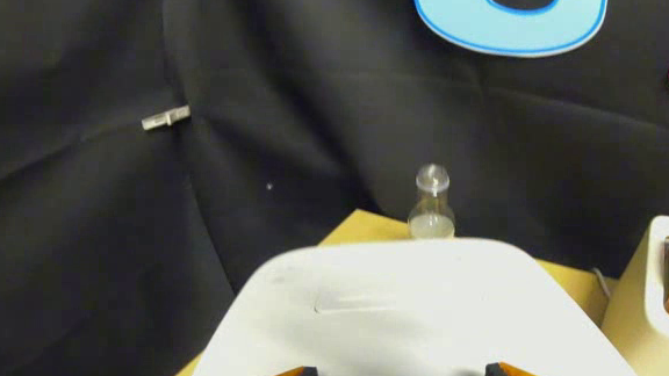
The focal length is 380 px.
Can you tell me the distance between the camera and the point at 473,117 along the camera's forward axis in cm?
51.1

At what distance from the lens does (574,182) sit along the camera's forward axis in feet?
1.526

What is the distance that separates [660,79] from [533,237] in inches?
13.94

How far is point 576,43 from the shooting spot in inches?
14.99

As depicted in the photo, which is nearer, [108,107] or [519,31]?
[519,31]

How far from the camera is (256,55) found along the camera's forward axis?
0.657 m

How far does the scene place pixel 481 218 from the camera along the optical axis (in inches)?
22.61

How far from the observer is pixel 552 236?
52.1 centimetres

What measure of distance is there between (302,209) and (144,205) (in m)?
0.354

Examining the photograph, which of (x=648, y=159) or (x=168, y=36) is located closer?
(x=648, y=159)

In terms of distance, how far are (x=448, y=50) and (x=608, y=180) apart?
1.049 feet

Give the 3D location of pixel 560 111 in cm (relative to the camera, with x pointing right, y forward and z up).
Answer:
(30.6, 43.6, 12.8)

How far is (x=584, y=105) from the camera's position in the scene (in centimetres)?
41.2

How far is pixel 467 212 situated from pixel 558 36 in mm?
349

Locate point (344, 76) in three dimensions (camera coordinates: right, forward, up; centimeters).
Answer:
(1.1, 57.8, 20.6)

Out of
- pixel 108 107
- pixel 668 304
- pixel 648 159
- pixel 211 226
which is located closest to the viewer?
pixel 668 304

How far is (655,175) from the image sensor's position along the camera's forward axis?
0.384 meters

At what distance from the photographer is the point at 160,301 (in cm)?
80.6

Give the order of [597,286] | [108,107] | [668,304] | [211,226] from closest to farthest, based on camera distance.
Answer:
1. [668,304]
2. [597,286]
3. [108,107]
4. [211,226]

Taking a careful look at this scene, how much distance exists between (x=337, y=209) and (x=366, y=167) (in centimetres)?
15.3

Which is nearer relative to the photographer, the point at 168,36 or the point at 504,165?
the point at 504,165

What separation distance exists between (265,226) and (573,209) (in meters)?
0.642

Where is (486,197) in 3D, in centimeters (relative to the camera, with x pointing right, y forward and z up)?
(24.0, 55.5, -1.6)
